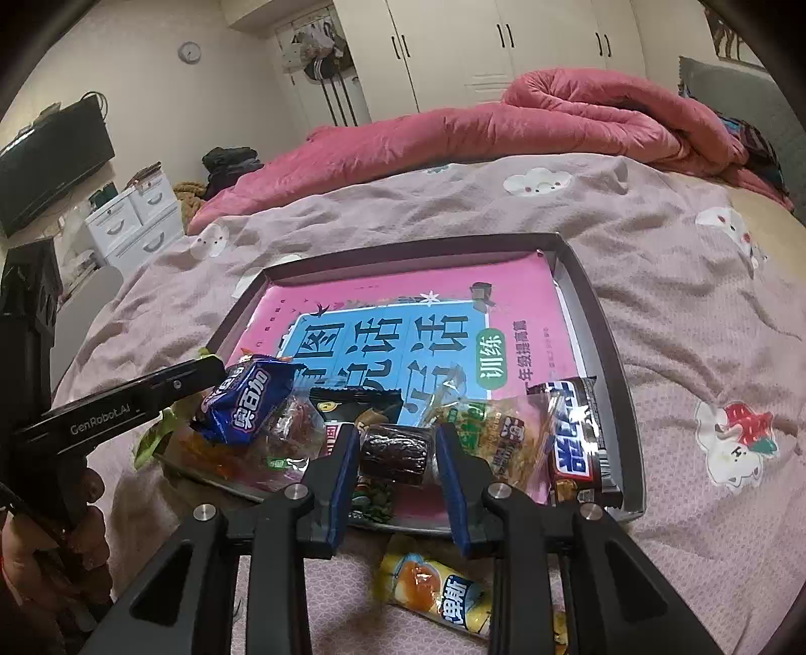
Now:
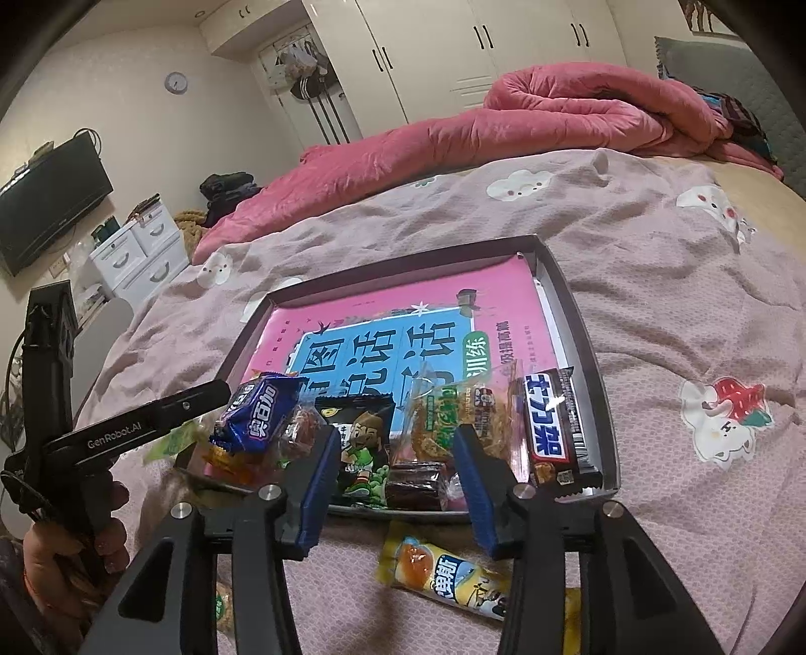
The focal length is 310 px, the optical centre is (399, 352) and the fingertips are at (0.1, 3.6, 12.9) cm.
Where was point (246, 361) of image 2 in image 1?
[234, 339]
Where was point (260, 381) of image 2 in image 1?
[251, 364]
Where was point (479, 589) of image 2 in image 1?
[490, 615]
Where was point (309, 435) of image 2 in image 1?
[302, 431]
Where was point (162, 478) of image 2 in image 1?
[141, 465]
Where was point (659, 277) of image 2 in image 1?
[679, 293]
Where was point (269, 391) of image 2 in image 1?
[260, 377]
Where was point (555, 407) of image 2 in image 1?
[580, 420]
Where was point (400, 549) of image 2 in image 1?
[402, 566]
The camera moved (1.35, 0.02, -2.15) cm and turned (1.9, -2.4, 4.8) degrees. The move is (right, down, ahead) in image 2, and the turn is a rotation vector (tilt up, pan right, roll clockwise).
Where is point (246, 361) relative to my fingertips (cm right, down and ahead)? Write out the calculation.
Match in image 1: (234, 339)
Lens distortion: too large to triangulate
Depth: about 29.6 cm
Right of the camera: about -16.0 cm
Down from the camera: about 0.9 cm
From the fingertips = (right, down, depth) - fingertips = (-16.0, 0.9, 29.6) - (0.1, 3.6, 12.9) = (-16.1, -2.7, 16.7) cm
If I closed now, would that point be between the fingertips? no
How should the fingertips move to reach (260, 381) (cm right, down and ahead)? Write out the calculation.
Match in image 1: (251, 364)
Lens distortion: small
Without the rotation = (251, 364) rotated by (-1.9, 2.4, -4.8) degrees = (268, 386)
Parallax in x = 268 - 260 = 8 px, too small to triangulate
Depth: about 18.7 cm
Right of the camera: about -9.0 cm
Down from the camera: about 1.9 cm
From the fingertips = (right, down, depth) - fingertips = (-9.0, 1.9, 18.7) - (0.1, 3.6, 12.9) = (-9.1, -1.7, 5.8) cm
If I closed now, would that point be between the fingertips? no
